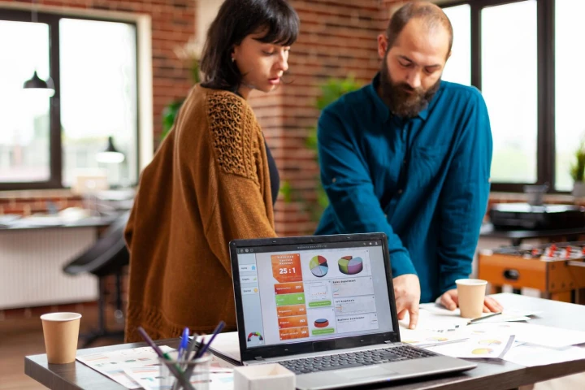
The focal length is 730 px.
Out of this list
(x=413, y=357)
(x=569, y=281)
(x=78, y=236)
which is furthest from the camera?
(x=78, y=236)

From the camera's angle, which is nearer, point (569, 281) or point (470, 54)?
point (569, 281)

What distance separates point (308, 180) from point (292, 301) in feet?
13.6

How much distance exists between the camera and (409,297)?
1726mm

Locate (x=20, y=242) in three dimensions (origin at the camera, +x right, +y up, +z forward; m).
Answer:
(-2.22, -0.39, 5.96)

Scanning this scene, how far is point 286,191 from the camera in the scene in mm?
5246

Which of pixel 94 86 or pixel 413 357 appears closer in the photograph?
pixel 413 357

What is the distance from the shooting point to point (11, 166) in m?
6.18

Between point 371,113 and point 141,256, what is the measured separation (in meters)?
0.79

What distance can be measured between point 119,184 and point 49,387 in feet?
17.9

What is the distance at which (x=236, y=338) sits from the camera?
63.3 inches

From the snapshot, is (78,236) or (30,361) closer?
(30,361)

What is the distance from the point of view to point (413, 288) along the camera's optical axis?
1743 mm

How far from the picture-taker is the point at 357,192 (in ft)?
6.61

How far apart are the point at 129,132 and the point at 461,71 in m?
3.05

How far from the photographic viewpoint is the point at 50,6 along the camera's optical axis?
615 centimetres

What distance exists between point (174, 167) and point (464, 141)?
840 mm

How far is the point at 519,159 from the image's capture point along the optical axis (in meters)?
5.34

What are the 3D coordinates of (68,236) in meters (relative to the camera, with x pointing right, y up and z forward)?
(-1.88, -0.35, 6.13)

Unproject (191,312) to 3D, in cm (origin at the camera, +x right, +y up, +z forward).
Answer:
(-24, -28, 176)

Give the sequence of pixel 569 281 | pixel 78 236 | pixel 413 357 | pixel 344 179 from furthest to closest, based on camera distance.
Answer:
pixel 78 236
pixel 569 281
pixel 344 179
pixel 413 357

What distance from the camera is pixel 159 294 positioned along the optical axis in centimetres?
192

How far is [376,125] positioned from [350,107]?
100mm
